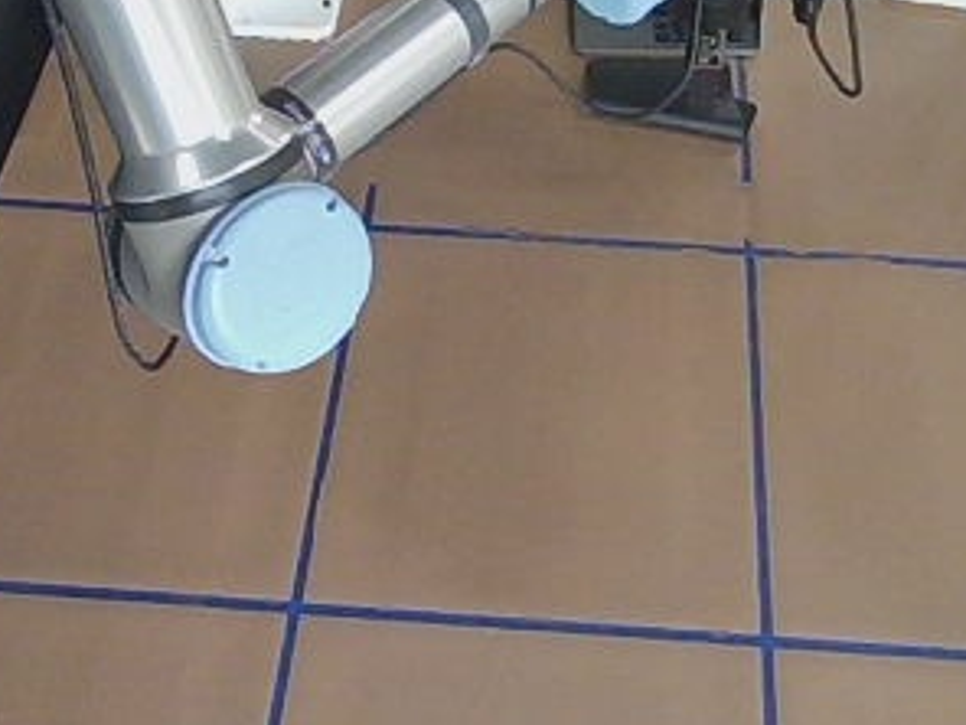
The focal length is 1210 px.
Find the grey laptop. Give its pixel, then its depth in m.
(713, 11), 1.043 m
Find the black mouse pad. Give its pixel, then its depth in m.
(706, 99), 1.099 m
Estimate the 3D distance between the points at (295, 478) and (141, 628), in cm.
17.9
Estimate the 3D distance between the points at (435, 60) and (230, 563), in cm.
47.1
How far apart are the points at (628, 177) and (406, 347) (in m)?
0.31
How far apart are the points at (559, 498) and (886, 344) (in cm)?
35.8
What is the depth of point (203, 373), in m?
1.15
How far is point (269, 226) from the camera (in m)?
0.68
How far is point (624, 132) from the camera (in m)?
1.33
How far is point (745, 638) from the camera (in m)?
1.00
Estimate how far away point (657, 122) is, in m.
1.33
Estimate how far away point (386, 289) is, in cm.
121.2
